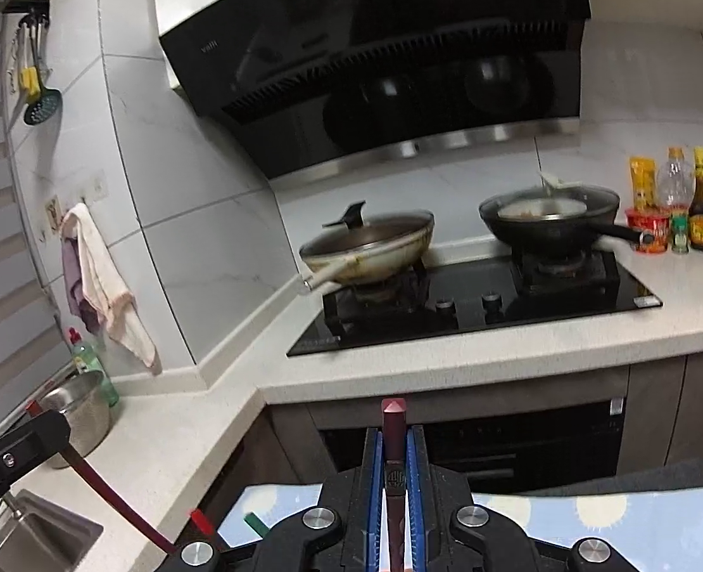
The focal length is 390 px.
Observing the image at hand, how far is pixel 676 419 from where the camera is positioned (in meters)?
0.523

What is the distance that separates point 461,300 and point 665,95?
2.992ft

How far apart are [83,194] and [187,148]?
268 millimetres

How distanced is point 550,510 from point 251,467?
516 millimetres

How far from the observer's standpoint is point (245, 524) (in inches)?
17.90

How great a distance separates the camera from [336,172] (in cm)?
110.3

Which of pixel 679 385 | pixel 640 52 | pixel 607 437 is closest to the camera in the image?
pixel 679 385

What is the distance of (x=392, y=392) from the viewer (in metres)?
0.643

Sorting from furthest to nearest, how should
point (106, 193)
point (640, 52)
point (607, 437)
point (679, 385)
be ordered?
1. point (640, 52)
2. point (106, 193)
3. point (607, 437)
4. point (679, 385)

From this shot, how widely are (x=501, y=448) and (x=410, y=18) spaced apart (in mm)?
862

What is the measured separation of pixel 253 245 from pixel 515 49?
0.838m

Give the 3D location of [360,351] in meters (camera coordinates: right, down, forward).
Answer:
(0.016, 0.124, 0.738)

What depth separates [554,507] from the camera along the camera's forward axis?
33.8cm

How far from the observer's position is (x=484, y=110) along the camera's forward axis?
0.885m

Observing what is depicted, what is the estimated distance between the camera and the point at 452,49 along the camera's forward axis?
2.474 ft

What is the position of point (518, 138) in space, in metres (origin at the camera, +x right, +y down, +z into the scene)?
(0.445, -0.425, 0.969)

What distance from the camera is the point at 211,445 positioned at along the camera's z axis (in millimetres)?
573

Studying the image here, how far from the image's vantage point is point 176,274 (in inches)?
30.09

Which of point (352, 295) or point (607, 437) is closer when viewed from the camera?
point (607, 437)

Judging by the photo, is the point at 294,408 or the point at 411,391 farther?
the point at 294,408

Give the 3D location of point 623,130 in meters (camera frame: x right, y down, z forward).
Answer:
(0.748, -0.483, 0.863)

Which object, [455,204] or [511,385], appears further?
[455,204]

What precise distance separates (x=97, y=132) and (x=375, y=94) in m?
0.643
